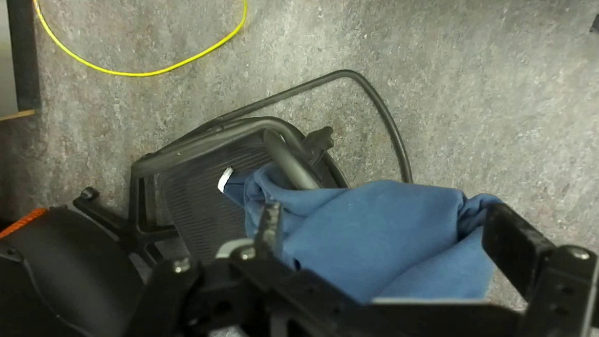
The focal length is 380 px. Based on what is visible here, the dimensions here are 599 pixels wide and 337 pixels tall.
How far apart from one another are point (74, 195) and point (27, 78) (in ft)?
1.667

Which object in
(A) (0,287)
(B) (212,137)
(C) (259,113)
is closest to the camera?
(B) (212,137)

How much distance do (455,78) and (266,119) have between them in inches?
28.81

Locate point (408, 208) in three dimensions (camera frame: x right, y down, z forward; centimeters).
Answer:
(9.8, 3.5, 33.3)

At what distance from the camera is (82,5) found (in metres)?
1.367

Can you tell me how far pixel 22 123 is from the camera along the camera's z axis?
63.40 inches

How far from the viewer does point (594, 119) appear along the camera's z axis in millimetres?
1074

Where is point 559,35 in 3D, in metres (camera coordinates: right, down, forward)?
(0.727, -0.373, 1.030)

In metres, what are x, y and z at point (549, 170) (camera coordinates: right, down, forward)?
(0.774, 0.007, 1.145)

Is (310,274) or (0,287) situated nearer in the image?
(310,274)

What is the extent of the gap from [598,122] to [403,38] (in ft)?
2.026

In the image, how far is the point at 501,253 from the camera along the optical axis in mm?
143

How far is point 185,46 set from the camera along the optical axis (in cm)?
132.9

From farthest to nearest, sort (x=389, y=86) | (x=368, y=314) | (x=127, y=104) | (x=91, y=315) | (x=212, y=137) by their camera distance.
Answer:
(x=127, y=104)
(x=389, y=86)
(x=91, y=315)
(x=212, y=137)
(x=368, y=314)

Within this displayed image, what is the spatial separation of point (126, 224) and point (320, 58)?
1030mm

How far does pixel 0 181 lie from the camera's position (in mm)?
1745

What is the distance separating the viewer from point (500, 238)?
0.471 ft

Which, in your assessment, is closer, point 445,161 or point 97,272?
point 97,272

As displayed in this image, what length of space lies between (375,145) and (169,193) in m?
0.658

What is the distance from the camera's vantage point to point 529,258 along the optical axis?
12.5 cm

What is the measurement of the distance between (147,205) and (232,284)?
1.599m

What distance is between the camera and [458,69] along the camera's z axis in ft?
3.659

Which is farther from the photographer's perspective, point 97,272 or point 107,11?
point 107,11
